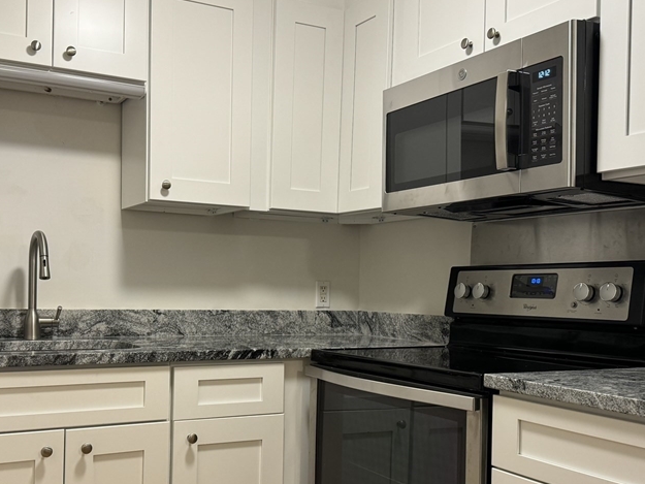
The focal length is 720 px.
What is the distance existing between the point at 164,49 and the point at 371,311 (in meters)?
1.31

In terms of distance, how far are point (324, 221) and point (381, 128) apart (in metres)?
0.55

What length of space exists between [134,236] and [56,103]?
1.72 ft

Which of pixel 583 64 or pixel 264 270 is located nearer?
pixel 583 64

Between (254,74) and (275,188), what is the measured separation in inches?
15.6

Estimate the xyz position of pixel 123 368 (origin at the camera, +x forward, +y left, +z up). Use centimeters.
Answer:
(196, 55, -35)

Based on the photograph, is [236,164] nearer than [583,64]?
No

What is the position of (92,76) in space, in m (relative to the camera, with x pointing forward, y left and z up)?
(2.27, 0.72, 0.52)

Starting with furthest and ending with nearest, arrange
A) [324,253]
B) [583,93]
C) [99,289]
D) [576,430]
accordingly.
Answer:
[324,253] → [99,289] → [583,93] → [576,430]

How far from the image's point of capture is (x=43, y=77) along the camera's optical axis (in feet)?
7.23

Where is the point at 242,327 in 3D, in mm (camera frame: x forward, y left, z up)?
(2765, 312, -331)

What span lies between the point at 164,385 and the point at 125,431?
0.17 metres

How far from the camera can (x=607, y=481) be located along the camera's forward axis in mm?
1360

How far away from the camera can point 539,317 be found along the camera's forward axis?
213 cm

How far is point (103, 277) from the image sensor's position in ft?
8.22

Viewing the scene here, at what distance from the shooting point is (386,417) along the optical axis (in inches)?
74.8

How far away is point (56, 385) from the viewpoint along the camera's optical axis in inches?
73.2

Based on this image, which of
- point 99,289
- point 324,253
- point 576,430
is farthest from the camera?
point 324,253

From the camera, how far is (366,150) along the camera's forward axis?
102 inches

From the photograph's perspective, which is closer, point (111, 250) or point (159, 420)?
point (159, 420)

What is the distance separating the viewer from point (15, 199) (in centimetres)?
237

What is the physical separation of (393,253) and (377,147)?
21.0 inches

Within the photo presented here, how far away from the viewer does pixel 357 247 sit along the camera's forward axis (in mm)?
3109
